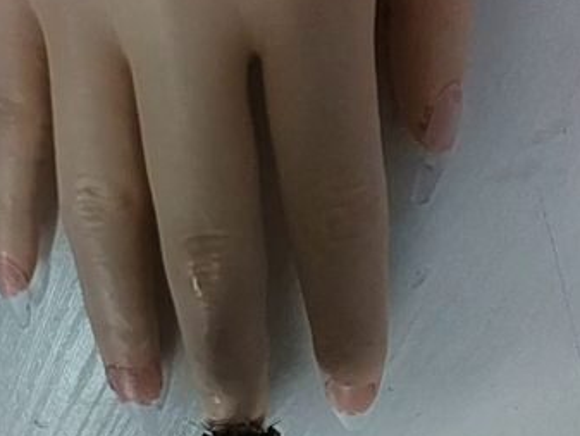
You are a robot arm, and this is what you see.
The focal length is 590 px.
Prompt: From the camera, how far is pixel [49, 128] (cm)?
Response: approximately 9.5cm

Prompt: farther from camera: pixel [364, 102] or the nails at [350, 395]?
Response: the nails at [350, 395]

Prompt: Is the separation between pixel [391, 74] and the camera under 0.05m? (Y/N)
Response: N

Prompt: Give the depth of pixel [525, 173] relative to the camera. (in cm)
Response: approximately 12.0cm

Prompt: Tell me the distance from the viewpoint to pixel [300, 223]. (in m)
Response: approximately 0.094m

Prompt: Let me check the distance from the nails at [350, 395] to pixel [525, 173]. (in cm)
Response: approximately 5.8cm

